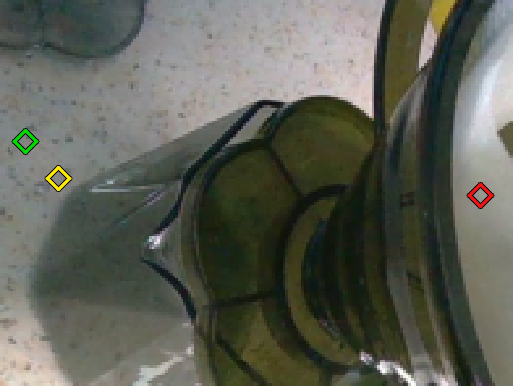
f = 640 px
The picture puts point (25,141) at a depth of 23 centimeters.
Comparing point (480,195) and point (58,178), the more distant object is point (58,178).
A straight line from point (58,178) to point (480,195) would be 18 centimeters long.
